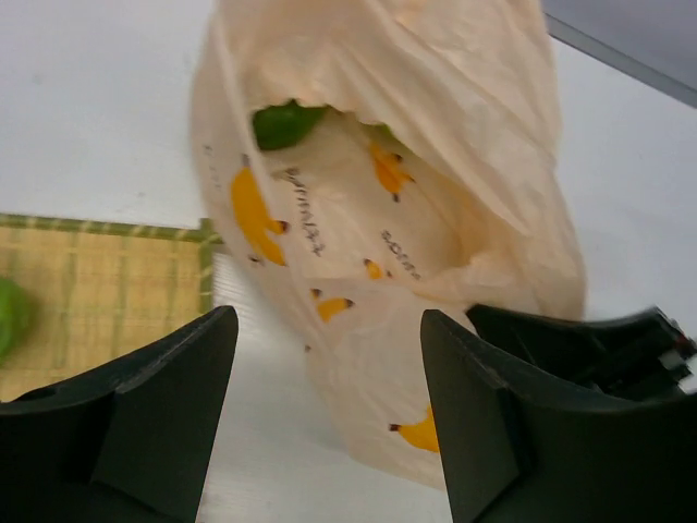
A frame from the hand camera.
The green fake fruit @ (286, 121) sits thirty-one centimetres from the camera.
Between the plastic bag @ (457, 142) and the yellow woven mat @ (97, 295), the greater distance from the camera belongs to the yellow woven mat.
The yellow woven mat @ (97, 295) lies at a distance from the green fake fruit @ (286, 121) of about eighteen centimetres.
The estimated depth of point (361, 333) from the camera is twenty-five centimetres.
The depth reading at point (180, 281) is thirty-one centimetres.
